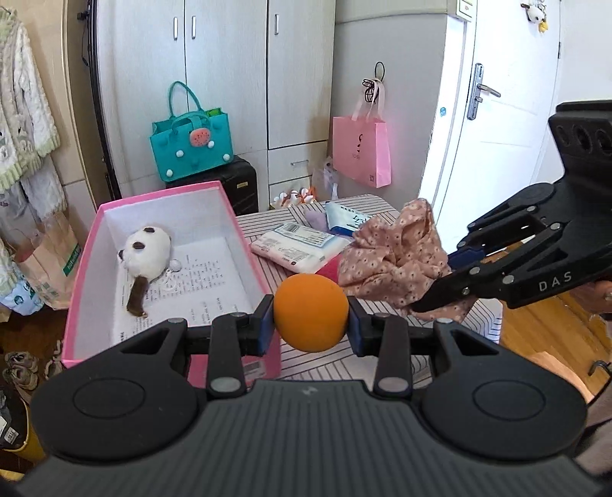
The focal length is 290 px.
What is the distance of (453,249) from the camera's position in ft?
4.226

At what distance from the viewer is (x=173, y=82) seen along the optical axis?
90.5 cm

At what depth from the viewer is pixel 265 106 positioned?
1.171 metres

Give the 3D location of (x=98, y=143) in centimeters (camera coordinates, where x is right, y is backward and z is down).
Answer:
(-101.2, -105.1, -44.5)

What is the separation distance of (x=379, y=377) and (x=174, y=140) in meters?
1.010

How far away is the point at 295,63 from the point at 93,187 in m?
1.093

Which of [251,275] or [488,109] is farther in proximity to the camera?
[488,109]

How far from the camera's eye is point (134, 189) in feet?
3.427

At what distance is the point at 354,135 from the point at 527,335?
4.199ft

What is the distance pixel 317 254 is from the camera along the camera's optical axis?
39.7 cm

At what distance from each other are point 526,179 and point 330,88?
1.196 meters

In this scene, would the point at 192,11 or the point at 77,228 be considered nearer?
the point at 192,11

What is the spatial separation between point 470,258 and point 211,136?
0.979 metres

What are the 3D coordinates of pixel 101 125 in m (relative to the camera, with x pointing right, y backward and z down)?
(-0.812, -0.846, -0.437)

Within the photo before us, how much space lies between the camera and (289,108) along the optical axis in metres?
1.234

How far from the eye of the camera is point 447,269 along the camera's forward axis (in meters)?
0.175

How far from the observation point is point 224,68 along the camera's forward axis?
982 millimetres

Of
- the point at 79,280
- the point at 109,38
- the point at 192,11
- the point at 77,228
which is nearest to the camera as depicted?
the point at 79,280

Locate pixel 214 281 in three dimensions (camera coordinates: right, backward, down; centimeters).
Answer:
(-13.6, -39.8, 6.6)

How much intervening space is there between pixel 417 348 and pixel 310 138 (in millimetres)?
1397

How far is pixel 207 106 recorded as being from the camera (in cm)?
103.6

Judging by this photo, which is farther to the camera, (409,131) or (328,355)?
(409,131)

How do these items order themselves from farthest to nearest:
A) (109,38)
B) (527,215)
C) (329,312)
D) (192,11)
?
(192,11), (109,38), (527,215), (329,312)
